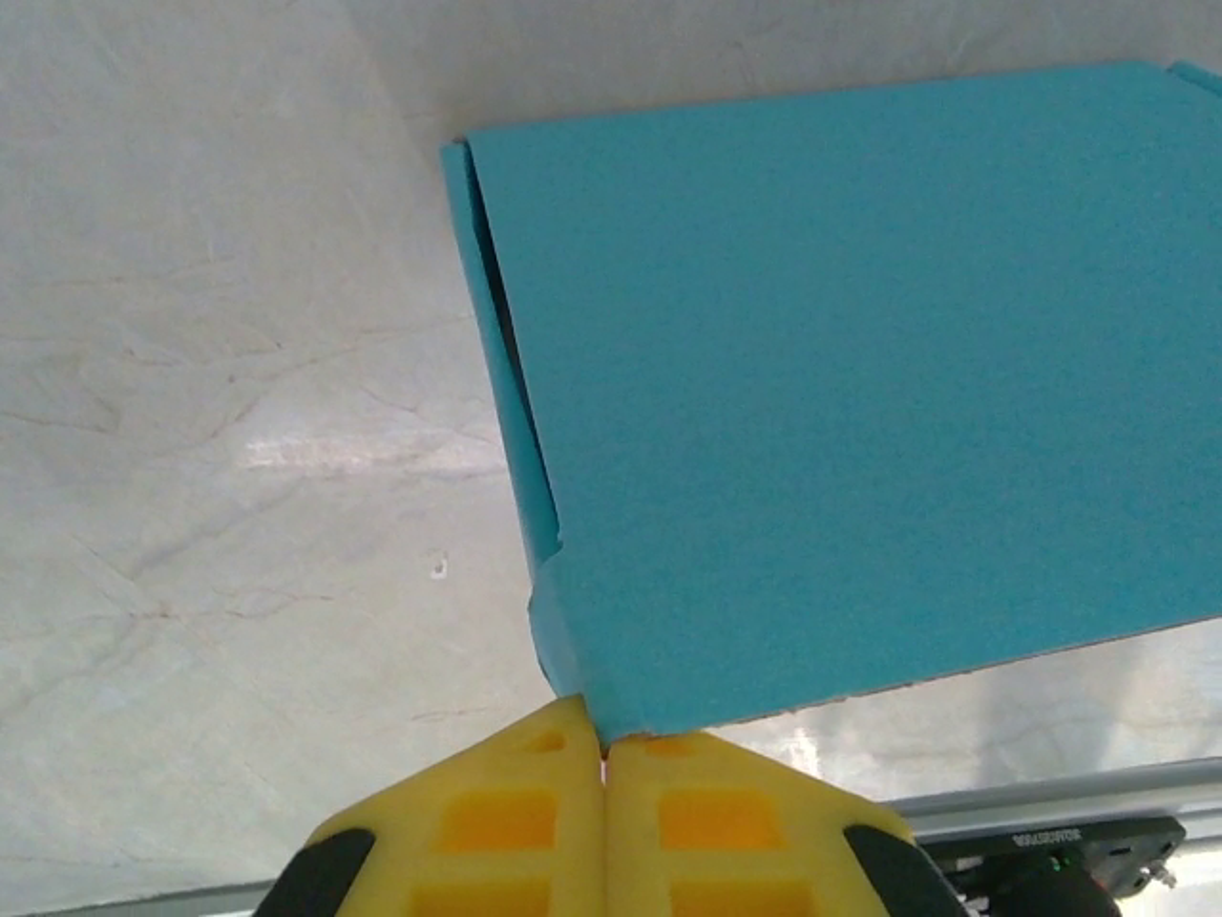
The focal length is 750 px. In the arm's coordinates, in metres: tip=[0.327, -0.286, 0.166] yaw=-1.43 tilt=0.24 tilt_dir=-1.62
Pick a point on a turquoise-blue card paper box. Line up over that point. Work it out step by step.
Turquoise-blue card paper box: at (854, 367)
Where the gripper would land: (484, 350)
Offset right in the picture ~ 0.053 m
Offset up in the picture ~ 0.028 m (as if seen from straight overhead; perspective puts the point's pixel below the landing spot)
Picture right, in the arm's axes = (cos(yaw), sin(yaw)) = (cos(-1.43), sin(-1.43)) = (0.140, -0.990)
Picture up, in the arm's axes = (-sin(yaw), cos(yaw)) = (0.990, 0.140)
Move = offset right * picture right + offset up * picture up = 0.053 * (0.140, -0.990) + 0.028 * (0.990, 0.140) = (0.035, -0.049) m
New position = tip + move = (0.327, -0.286) + (0.035, -0.049) = (0.362, -0.335) m
Length of the move = sqrt(0.035**2 + (-0.049)**2) = 0.060 m
Lined up already (within 0.02 m)? 0.060 >= 0.02, so no
